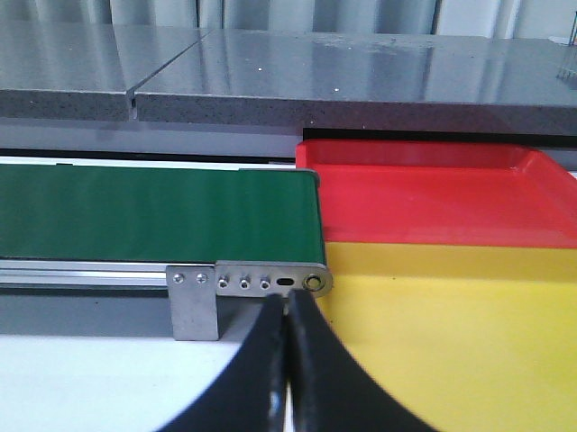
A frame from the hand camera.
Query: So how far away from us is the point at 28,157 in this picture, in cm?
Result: Depth: 62 centimeters.
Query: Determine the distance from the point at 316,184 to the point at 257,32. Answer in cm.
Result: The distance is about 73 centimeters.
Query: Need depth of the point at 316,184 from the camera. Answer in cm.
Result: Depth: 42 centimeters.
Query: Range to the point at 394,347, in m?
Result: About 0.33 meters.
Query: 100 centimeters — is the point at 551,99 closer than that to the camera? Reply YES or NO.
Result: YES.
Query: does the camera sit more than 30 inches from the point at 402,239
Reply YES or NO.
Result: NO.
